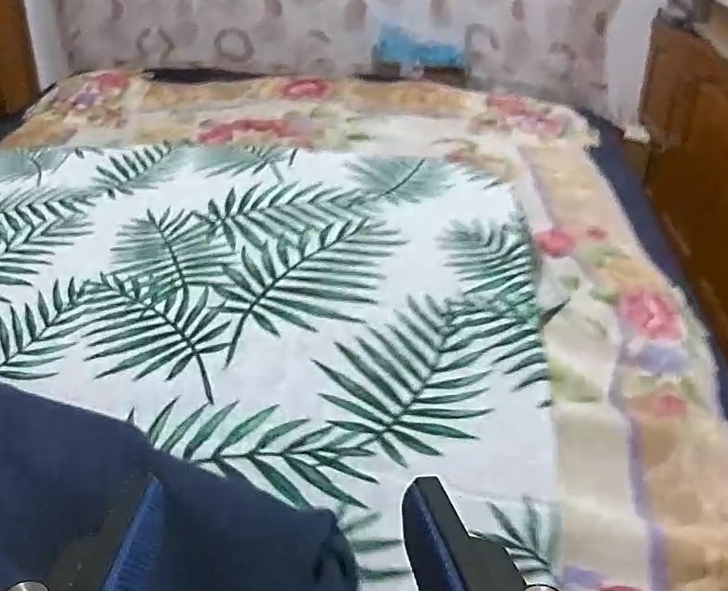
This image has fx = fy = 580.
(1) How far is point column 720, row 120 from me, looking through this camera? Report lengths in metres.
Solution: 1.391
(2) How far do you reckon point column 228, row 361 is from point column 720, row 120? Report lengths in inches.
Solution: 66.3
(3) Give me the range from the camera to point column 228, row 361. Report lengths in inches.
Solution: 10.1
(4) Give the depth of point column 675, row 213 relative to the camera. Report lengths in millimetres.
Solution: 1724
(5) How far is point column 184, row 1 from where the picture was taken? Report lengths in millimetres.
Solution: 1915
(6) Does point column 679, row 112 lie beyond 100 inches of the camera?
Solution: no
